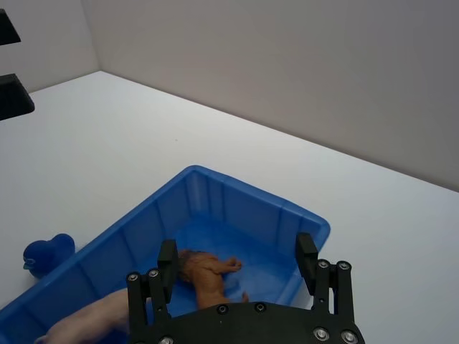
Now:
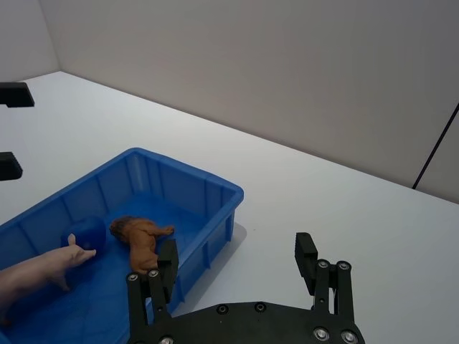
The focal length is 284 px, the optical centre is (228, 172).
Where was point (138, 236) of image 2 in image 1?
[204, 276]
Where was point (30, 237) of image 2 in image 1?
[89, 276]
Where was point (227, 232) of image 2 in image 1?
hidden
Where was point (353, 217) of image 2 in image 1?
[452, 251]
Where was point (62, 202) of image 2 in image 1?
[121, 234]
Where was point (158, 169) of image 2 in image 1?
[222, 191]
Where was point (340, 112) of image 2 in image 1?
[427, 120]
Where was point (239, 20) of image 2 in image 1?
[305, 13]
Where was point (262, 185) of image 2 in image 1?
[333, 206]
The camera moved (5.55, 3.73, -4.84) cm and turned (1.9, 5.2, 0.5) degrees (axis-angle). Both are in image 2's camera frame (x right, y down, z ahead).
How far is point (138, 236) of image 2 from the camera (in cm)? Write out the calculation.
In image 1: (204, 276)
Lens distortion: small
Corrected for the turn = (204, 276) rotated by (-1.9, -5.2, -0.5) degrees = (178, 288)
Disparity in y = 288 − 236 = 52 px
Pixels from centre = 288 − 172 = 116 px
Depth = (focal length × move down − pixels from centre × move ahead) ÷ disparity = (284 × 3.73 − 116 × (-4.84)) ÷ 52 = (1059.32 − (-561.44)) ÷ 52 = 1620.76 ÷ 52 = 31.2 cm
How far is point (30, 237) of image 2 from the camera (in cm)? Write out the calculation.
In image 1: (89, 276)
Lens distortion: small
Corrected for the turn = (89, 276) rotated by (-1.9, -5.2, -0.5) degrees = (54, 294)
Disparity in y = 294 − 237 = 57 px
Pixels from centre = 294 − 172 = 122 px
Depth = (focal length × move down − pixels from centre × move ahead) ÷ disparity = (284 × 3.73 − 122 × (-4.84)) ÷ 57 = (1059.32 − (-590.48)) ÷ 57 = 1649.8 ÷ 57 = 28.9 cm
